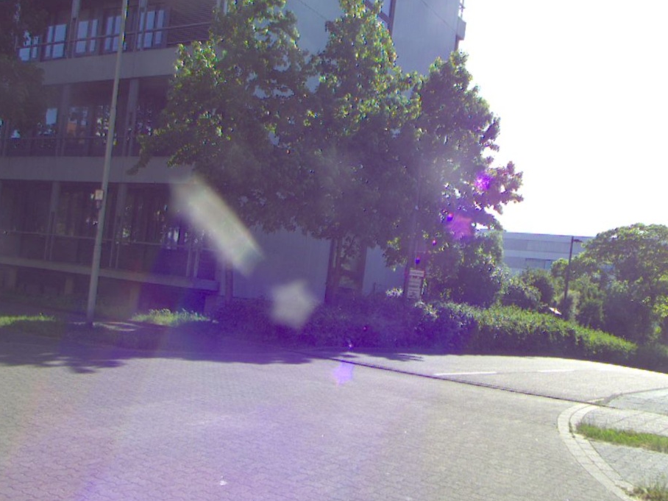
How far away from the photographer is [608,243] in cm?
5387

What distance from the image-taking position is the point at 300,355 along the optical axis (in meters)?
14.7

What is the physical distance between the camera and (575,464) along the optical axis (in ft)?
21.8

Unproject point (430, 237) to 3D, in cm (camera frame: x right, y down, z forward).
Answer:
(310, -39, 2312)

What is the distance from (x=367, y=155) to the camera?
833 inches

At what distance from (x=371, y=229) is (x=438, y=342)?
4009 millimetres

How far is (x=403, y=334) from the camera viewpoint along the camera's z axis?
18.6 meters

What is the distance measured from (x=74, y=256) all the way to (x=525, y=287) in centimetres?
1908

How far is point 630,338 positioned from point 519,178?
2579 cm

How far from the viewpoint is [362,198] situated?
18703 mm

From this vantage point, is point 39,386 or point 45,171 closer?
point 39,386

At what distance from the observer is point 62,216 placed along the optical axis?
100 feet

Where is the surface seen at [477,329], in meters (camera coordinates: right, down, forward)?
(4.43, 2.36, 22.04)

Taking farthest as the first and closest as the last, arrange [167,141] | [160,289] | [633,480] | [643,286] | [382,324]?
[643,286] → [160,289] → [382,324] → [167,141] → [633,480]

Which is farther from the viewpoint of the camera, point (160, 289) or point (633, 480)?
point (160, 289)

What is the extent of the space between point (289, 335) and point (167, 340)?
98.6 inches

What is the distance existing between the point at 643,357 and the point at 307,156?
33.7 metres

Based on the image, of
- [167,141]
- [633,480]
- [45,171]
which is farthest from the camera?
[45,171]

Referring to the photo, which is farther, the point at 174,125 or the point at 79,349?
the point at 174,125

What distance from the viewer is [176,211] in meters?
26.9

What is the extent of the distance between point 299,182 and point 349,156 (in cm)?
211

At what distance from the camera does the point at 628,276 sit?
168 ft

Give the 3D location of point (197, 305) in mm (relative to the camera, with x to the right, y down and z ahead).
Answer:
(-4613, 1841, 25057)
